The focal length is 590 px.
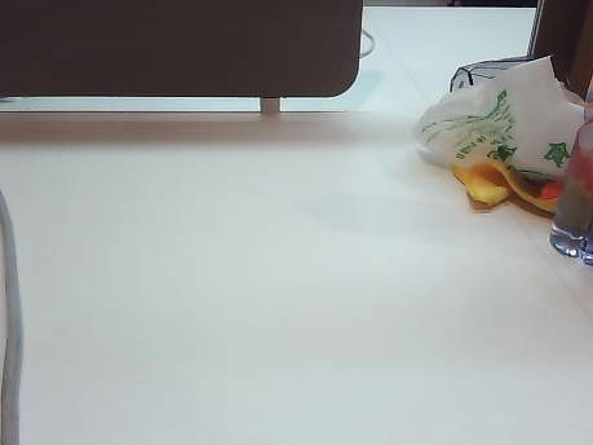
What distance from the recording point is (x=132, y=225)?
46.4 cm

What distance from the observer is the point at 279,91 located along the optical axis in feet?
2.156

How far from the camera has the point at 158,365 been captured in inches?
12.84

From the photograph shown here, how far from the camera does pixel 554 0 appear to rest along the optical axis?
0.621 meters

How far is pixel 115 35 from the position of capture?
2.025 ft

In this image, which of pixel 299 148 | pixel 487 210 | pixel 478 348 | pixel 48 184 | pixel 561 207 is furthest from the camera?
pixel 299 148

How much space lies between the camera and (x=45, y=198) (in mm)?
504

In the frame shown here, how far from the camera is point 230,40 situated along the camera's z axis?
0.623m

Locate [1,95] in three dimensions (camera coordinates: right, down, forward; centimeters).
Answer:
(-31.9, -13.8, 65.2)

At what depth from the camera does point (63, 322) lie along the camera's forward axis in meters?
0.359

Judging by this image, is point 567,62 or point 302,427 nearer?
point 302,427

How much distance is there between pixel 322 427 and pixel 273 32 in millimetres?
450

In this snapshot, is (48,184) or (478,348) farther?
(48,184)

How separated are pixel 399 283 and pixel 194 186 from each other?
0.220 meters

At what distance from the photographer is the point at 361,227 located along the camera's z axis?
18.16 inches

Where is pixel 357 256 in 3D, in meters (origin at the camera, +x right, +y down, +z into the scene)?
(0.044, 0.025, 0.423)

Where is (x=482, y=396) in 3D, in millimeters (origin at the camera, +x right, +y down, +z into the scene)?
(97, 91, 304)

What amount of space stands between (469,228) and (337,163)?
0.517 feet

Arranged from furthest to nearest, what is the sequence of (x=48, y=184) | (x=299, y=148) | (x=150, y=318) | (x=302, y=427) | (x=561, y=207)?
1. (x=299, y=148)
2. (x=48, y=184)
3. (x=561, y=207)
4. (x=150, y=318)
5. (x=302, y=427)

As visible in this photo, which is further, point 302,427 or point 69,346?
point 69,346

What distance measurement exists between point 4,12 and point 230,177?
29.4 centimetres

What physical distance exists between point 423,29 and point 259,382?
0.946 metres

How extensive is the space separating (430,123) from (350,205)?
12.1 cm
